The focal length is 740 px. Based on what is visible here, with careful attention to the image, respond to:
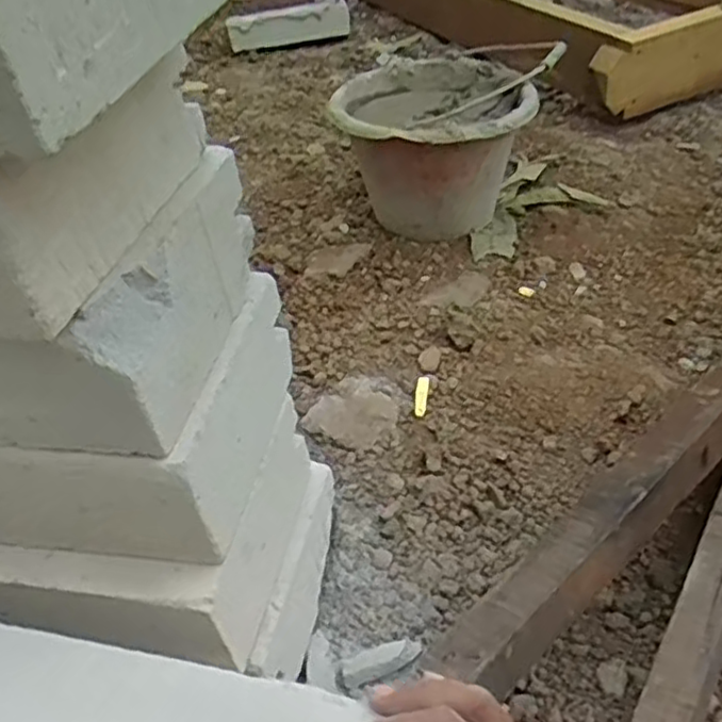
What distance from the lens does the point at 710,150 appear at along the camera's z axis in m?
1.312

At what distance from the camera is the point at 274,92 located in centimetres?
178.1

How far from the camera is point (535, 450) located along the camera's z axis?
82.3 cm

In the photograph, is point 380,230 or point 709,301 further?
point 380,230

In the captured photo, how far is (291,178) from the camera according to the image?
4.609ft

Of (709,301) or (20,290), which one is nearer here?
(20,290)

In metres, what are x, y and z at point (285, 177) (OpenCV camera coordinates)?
(-0.142, -0.348, 1.404)

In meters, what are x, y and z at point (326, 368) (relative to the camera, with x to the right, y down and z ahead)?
(-0.044, 0.010, 0.945)

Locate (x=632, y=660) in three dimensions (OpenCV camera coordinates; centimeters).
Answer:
(23.8, 26.4, 65.1)

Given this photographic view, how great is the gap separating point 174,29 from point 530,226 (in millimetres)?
873

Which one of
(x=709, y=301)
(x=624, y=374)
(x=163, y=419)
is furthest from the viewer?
(x=709, y=301)

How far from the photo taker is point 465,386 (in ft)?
2.916

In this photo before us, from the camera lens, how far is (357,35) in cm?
208.9

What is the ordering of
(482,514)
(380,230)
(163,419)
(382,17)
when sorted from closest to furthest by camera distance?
(163,419), (482,514), (380,230), (382,17)

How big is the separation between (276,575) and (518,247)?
0.715m

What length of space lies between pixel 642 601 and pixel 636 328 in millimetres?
396

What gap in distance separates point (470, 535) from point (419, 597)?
9.0 centimetres

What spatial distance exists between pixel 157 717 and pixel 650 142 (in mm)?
1318

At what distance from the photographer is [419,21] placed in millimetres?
2135

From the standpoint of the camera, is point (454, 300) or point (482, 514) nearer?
point (482, 514)

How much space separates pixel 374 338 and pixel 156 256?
57.9cm

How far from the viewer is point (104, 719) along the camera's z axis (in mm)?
422

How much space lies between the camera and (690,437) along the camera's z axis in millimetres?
680
